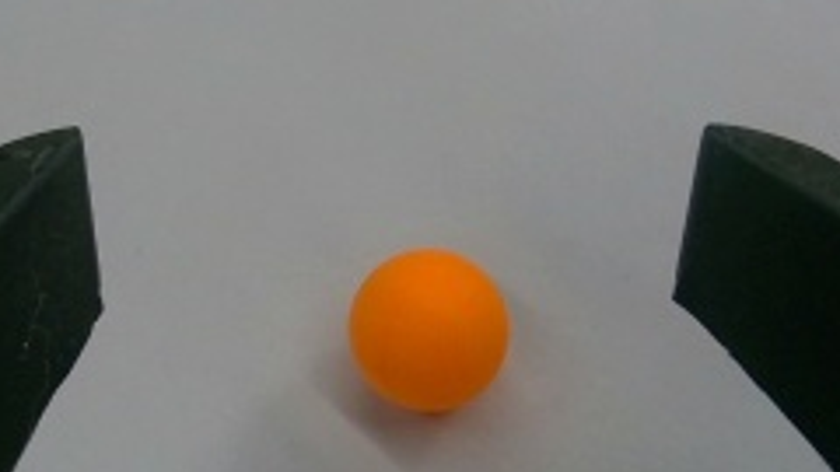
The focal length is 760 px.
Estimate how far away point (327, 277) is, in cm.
22.6
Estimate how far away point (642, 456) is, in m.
0.19
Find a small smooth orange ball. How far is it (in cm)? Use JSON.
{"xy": [432, 330], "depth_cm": 17.8}
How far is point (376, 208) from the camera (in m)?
0.24
